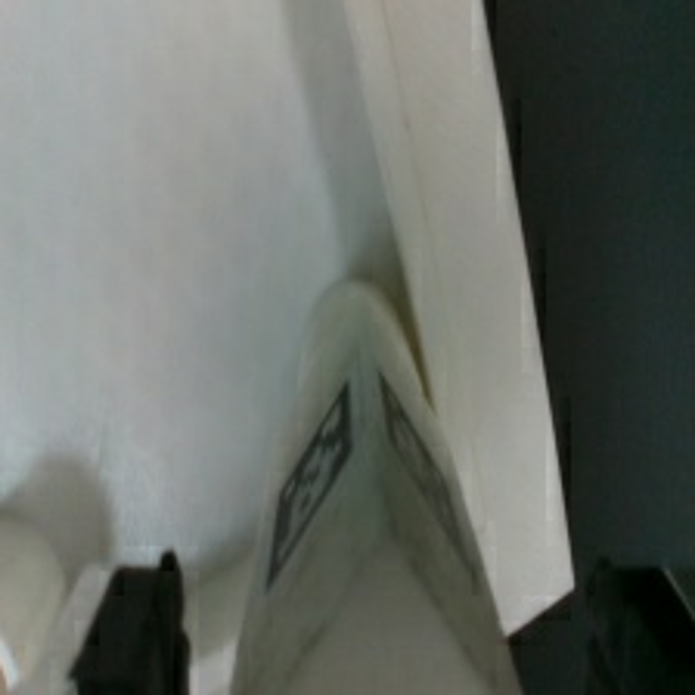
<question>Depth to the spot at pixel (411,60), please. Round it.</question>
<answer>That's 11 centimeters.</answer>
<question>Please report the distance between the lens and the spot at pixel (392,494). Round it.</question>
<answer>6 centimeters from the camera.</answer>
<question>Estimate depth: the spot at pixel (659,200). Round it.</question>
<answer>I'd say 15 centimeters.</answer>
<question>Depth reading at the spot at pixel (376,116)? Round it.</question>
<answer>The spot at pixel (376,116) sits about 11 centimeters away.</answer>
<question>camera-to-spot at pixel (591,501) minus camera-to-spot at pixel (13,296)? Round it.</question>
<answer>2 centimeters more distance.</answer>
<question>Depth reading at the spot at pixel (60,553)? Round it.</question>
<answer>Its depth is about 15 centimeters.</answer>
